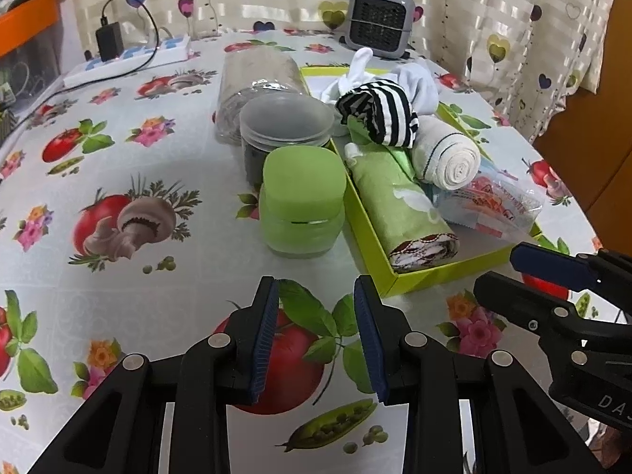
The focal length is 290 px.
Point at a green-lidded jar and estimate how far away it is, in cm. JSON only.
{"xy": [303, 215], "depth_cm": 15.8}
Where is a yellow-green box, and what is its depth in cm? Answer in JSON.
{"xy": [389, 281], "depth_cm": 16.2}
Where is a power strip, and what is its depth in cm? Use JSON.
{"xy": [176, 49], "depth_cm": 39.9}
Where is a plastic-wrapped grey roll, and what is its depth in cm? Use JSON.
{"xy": [255, 70], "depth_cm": 24.1}
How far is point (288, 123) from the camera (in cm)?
20.0
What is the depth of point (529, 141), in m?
0.775
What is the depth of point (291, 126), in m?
0.198
